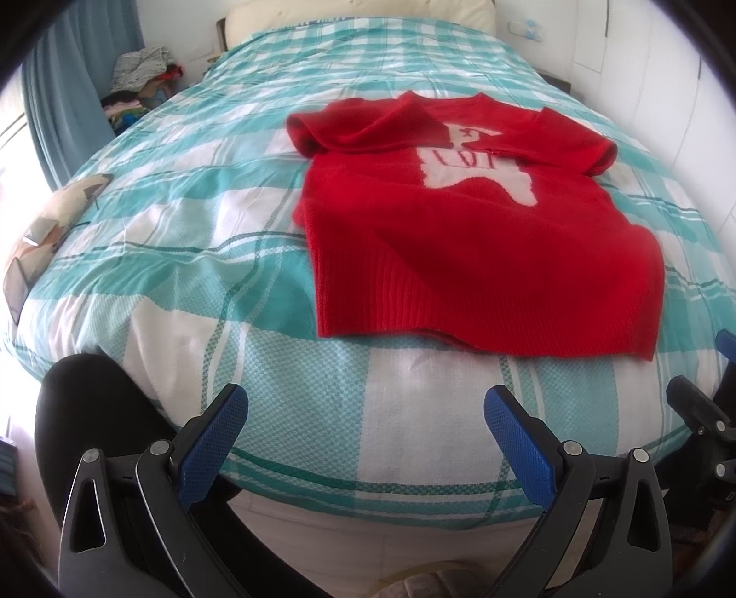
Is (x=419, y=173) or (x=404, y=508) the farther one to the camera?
(x=419, y=173)

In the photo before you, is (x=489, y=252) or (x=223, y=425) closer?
(x=223, y=425)

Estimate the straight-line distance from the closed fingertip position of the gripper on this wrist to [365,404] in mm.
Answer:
15

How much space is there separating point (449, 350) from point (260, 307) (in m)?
0.115

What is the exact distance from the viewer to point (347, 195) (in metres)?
0.230

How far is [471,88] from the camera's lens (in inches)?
17.55

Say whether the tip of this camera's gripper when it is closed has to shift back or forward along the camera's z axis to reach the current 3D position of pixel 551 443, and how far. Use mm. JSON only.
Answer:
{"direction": "back", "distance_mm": 67}

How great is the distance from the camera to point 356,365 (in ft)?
0.476

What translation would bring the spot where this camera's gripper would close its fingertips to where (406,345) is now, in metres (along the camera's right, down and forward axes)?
(0.022, -0.014, 0.019)

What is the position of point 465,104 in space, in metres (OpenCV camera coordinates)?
(0.169, -0.339, 0.368)

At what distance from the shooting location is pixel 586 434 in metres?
0.121

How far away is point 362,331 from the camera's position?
0.485 feet

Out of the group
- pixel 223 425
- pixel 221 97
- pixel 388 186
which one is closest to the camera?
pixel 223 425

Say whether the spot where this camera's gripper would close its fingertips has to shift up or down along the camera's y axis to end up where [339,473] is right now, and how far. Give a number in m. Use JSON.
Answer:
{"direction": "down", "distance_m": 0.049}

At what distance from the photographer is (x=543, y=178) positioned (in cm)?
24.0

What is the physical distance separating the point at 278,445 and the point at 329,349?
0.191ft

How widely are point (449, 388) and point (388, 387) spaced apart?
3.1 cm

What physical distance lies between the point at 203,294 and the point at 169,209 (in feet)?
0.644

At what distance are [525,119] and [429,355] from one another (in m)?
0.434

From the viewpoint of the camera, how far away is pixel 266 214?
0.783 ft

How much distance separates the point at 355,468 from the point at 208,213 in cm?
27.6

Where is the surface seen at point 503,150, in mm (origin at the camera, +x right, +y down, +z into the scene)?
(163, -184, 271)

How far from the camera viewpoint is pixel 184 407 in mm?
137

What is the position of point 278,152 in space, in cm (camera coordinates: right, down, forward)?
(-11.3, -20.1, 32.2)

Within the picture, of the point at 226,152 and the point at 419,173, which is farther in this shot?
the point at 226,152

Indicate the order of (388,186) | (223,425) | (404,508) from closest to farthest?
(223,425)
(404,508)
(388,186)

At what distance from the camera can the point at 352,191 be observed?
0.231 metres
